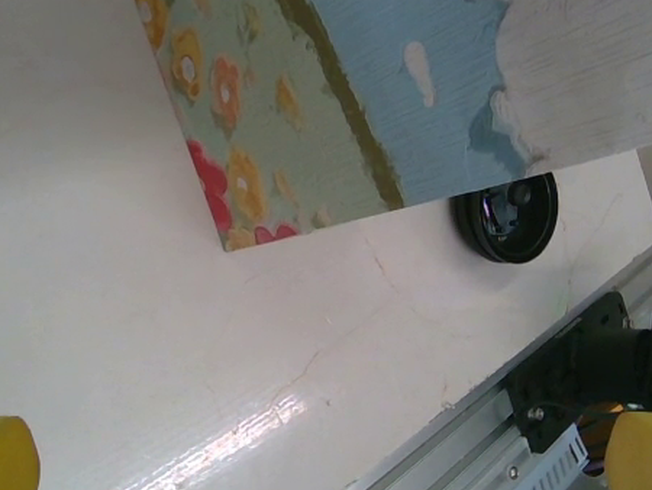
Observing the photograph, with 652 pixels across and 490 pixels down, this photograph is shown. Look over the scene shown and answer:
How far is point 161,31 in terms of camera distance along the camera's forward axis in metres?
0.296

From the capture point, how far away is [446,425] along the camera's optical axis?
418mm

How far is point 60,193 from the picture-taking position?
0.903 ft

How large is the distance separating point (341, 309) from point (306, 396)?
0.196 feet

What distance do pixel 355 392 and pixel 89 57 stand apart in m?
0.253

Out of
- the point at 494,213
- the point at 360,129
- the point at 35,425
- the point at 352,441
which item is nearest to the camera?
the point at 360,129

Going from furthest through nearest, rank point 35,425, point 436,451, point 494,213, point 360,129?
1. point 494,213
2. point 436,451
3. point 35,425
4. point 360,129

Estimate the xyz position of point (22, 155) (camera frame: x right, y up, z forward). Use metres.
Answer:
(-0.145, 0.043, 0.267)

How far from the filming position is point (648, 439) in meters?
0.085

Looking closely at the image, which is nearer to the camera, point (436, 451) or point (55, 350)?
point (55, 350)

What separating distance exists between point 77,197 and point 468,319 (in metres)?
0.299

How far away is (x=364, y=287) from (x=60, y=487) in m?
0.212

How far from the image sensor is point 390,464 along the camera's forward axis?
382 mm

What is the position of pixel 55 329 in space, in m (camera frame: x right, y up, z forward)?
(-0.128, -0.040, 0.267)

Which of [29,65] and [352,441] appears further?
[352,441]

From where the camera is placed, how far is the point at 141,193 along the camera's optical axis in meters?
0.300

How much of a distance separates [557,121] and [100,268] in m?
0.225

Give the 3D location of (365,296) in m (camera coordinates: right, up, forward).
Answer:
(0.027, -0.034, 0.386)

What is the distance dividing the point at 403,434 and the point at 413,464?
0.075ft

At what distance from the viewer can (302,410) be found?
1.131ft

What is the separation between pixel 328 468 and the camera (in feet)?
1.153

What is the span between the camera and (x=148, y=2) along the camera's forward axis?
29.6 cm
